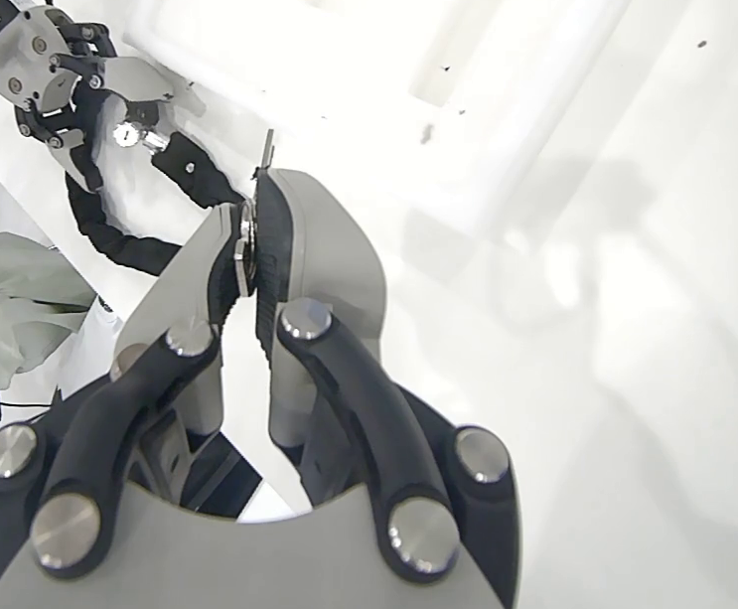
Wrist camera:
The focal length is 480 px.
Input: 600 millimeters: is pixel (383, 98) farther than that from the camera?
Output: Nope.
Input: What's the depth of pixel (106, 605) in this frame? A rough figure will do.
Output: 55 millimeters.
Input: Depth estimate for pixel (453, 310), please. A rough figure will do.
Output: 289 millimeters.
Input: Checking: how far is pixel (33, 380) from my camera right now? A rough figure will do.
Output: 923 millimeters.
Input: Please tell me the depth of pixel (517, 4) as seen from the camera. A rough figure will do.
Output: 223 millimeters.
